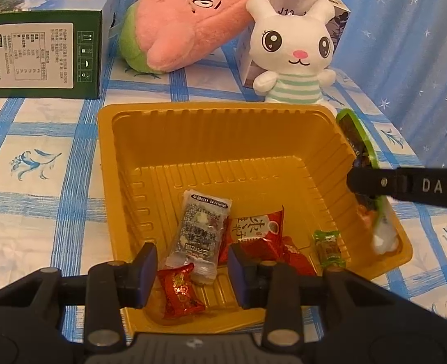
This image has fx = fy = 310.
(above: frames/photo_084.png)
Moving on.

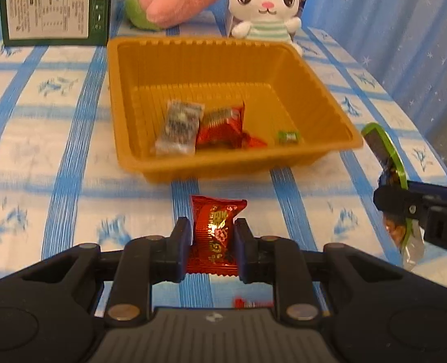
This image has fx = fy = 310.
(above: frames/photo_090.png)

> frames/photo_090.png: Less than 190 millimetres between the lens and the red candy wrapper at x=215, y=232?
Yes.
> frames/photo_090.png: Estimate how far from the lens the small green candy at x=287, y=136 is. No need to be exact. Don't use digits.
Three hundred seventy-six millimetres.
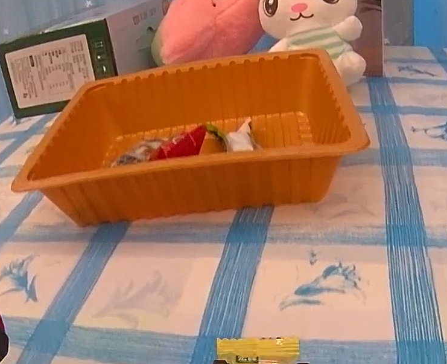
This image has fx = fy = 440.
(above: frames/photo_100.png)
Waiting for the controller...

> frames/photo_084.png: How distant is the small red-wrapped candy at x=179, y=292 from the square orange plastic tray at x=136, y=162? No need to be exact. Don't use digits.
One hundred forty-six millimetres.
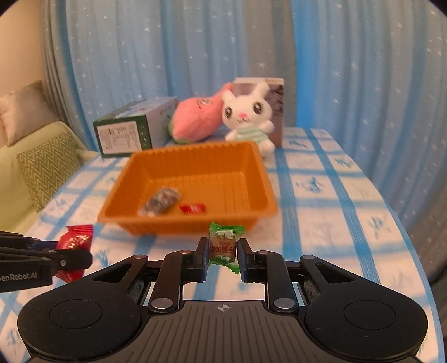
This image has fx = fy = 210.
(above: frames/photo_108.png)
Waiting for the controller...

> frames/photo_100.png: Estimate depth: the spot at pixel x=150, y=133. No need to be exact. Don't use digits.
Five hundred one millimetres.
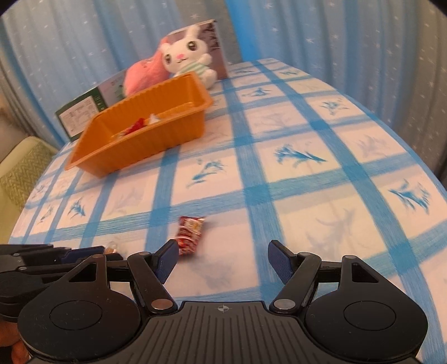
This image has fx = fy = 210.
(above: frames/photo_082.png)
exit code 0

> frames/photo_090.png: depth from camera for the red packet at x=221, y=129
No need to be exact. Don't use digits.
Three hundred twenty-four millimetres.
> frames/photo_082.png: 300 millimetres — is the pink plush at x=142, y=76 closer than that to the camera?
No.
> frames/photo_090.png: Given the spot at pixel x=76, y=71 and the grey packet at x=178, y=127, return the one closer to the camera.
The grey packet at x=178, y=127.
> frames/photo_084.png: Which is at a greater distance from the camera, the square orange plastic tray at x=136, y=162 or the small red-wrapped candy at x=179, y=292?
The square orange plastic tray.
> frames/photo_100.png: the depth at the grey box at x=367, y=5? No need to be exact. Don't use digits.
Five hundred forty-four millimetres.
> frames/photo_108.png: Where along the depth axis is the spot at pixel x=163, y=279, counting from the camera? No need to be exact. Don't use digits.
Seventy millimetres.
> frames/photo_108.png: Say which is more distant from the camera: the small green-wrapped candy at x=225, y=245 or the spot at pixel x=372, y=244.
The spot at pixel x=372, y=244.
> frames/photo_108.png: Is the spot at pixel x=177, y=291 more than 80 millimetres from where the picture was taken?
No.
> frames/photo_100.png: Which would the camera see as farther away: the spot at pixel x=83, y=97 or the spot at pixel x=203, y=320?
The spot at pixel x=83, y=97.
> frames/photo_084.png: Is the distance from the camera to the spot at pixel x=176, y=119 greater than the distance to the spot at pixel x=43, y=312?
Yes.
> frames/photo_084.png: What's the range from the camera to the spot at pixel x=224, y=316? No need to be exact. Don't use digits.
One hundred eighty-one millimetres.
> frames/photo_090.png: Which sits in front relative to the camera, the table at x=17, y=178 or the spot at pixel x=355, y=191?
The table at x=17, y=178.
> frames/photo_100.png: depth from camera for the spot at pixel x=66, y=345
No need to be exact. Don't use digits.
Two hundred sixty-three millimetres.
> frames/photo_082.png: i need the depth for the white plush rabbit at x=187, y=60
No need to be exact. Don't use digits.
Four hundred thirty-four millimetres.
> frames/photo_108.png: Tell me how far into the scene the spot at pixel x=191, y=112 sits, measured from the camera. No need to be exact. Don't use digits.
Five hundred fifty-seven millimetres.
